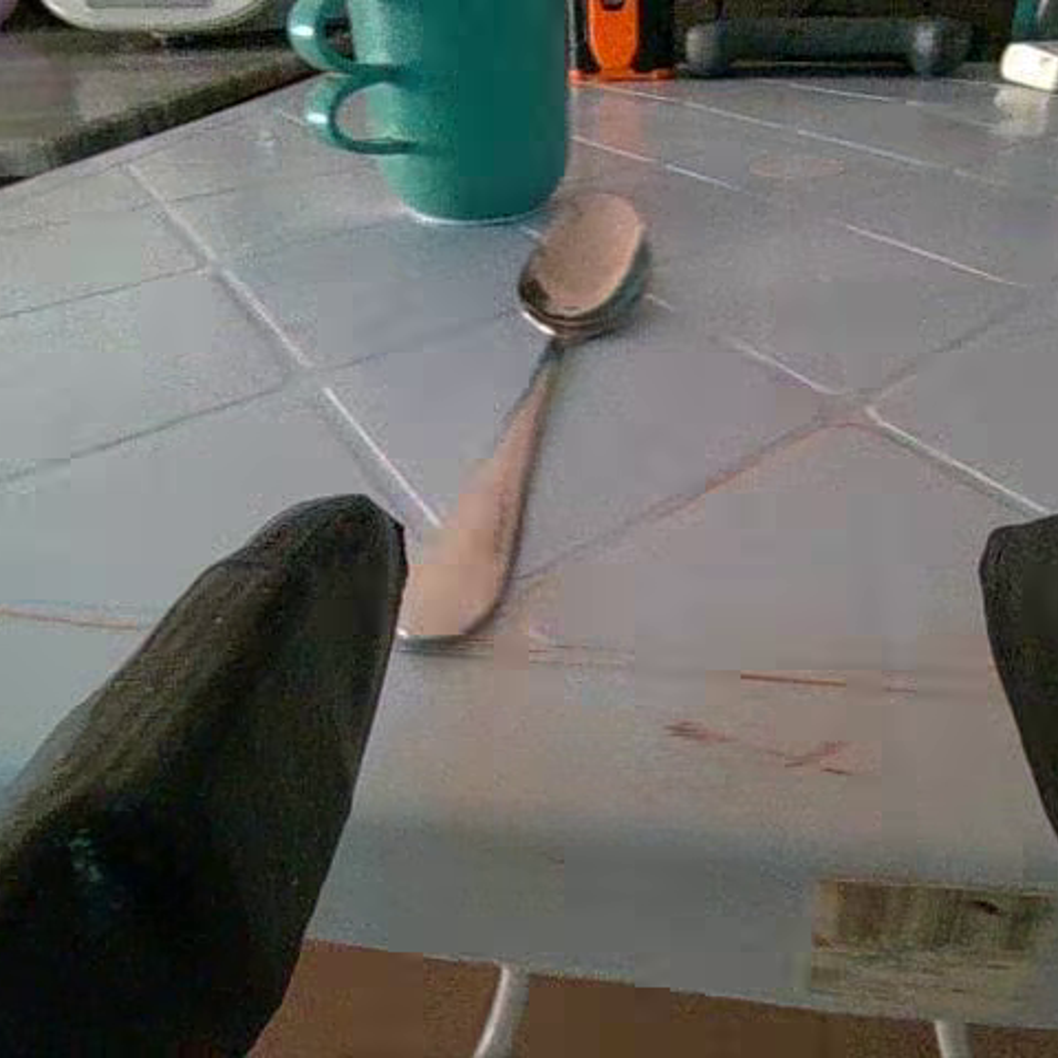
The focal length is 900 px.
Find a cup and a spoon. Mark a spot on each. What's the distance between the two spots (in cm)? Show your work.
Cup: at (461, 78), depth ≈ 32.5 cm
Spoon: at (587, 274), depth ≈ 28.1 cm
Difference in the image plane ≈ 9.7 cm
Depth difference = 32.5 - 28.1 = 4.4 cm
Total distance = √(difference in the image plane² + depth difference²) = √(9.7² + 4.4²) = 10.7 cm
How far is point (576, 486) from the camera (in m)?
0.194
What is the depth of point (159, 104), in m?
0.591
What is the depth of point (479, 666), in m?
0.147
